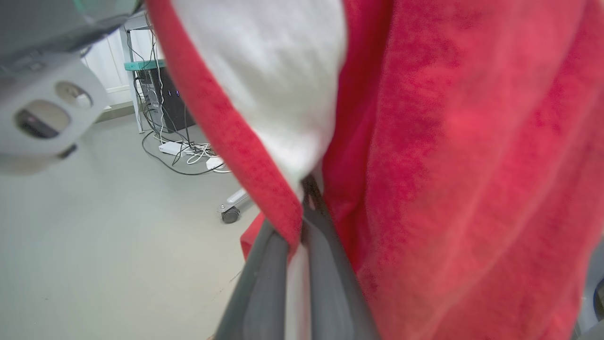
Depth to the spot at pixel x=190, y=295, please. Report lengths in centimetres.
61.3 cm
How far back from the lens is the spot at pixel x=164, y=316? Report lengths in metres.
0.563 m
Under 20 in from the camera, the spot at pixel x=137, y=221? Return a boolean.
false
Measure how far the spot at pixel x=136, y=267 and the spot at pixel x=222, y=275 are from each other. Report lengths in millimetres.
278 mm
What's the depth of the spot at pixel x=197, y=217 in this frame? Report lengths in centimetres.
89.1 cm
